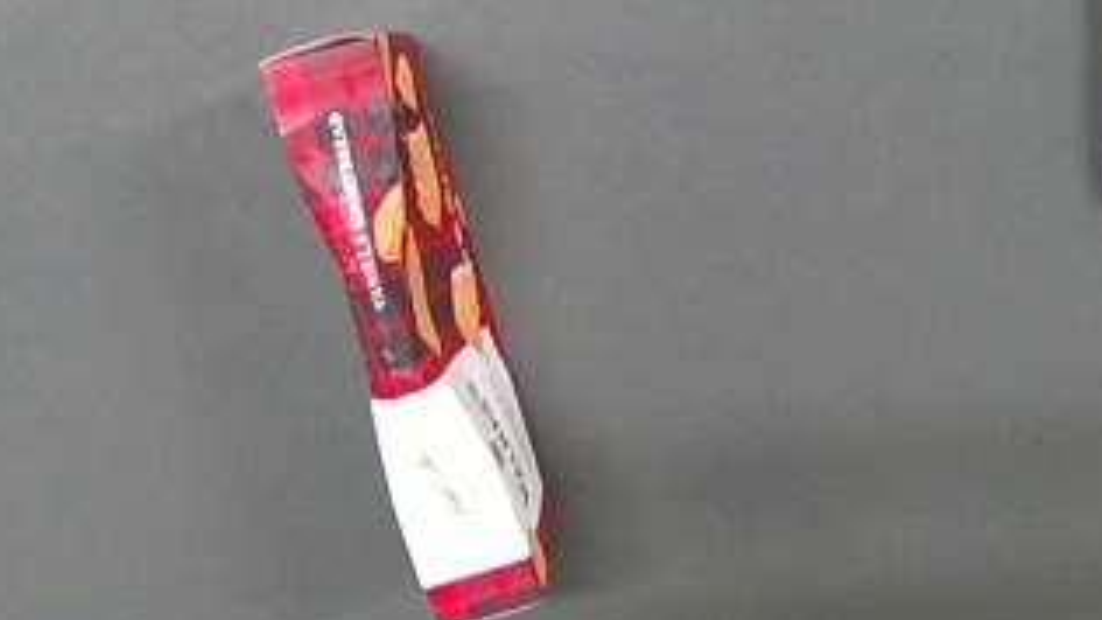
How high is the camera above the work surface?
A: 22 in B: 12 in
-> A
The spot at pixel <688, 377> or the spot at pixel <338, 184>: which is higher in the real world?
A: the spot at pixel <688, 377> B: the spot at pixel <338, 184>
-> B
